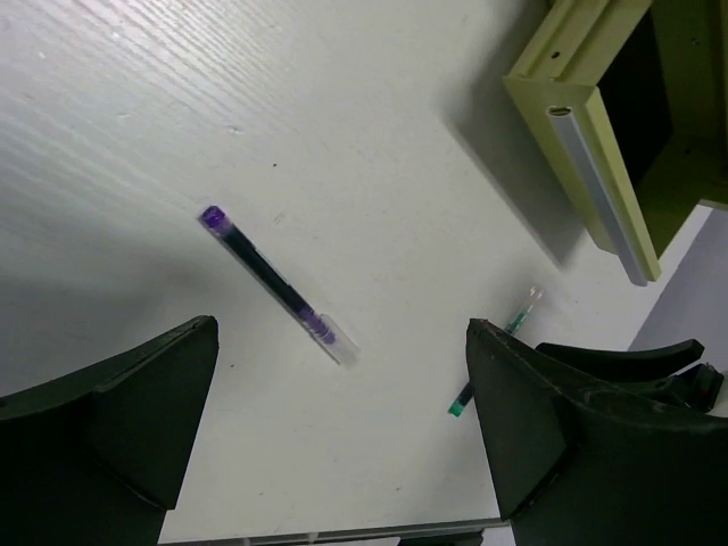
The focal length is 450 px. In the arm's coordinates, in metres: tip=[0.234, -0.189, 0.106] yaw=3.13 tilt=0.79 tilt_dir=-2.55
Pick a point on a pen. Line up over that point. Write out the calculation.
Pen: pixel (322, 329)
Spot straight below the gripper: (226, 248)
Offset right in the image ~ 0.052 m
Offset up in the image ~ -0.066 m
Image right, in the arm's axes = (cos(yaw), sin(yaw)) = (cos(3.13), sin(3.13)) = (-1.000, 0.012)
Image up, in the arm's axes = (-sin(yaw), cos(yaw)) = (-0.012, -1.000)
Move = offset right * image right + offset up * image up = 0.052 * (-1.000, 0.012) + (-0.066) * (-0.012, -1.000) = (-0.051, 0.067) m
Target = tip + move = (0.234, -0.189) + (-0.051, 0.067) = (0.183, -0.122) m
Length of the move = sqrt((-0.051)**2 + 0.067**2) = 0.084 m
Lined up to begin with (within 0.02 m)? 0.084 >= 0.02, so no
